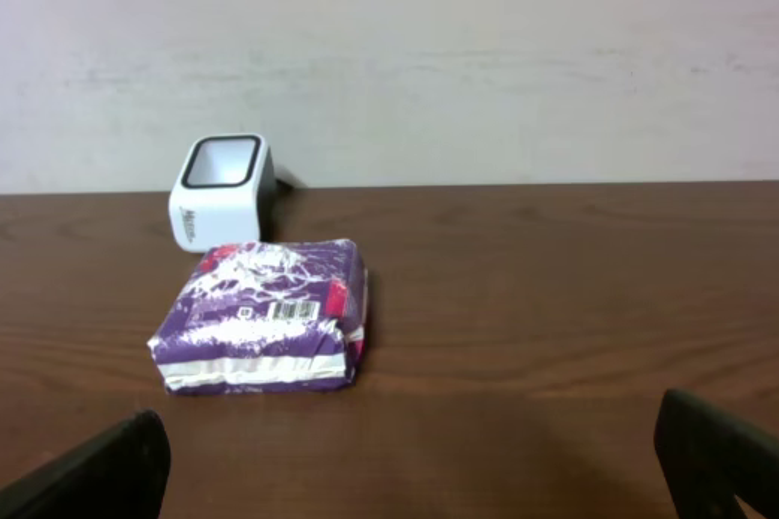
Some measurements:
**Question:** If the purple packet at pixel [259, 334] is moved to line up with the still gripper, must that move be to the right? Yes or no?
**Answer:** yes

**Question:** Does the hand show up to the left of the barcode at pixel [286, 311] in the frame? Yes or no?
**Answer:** no

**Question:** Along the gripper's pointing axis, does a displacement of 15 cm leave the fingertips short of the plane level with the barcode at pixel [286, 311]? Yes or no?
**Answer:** yes

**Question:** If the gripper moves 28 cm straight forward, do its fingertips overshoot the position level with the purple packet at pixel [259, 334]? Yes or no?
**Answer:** yes

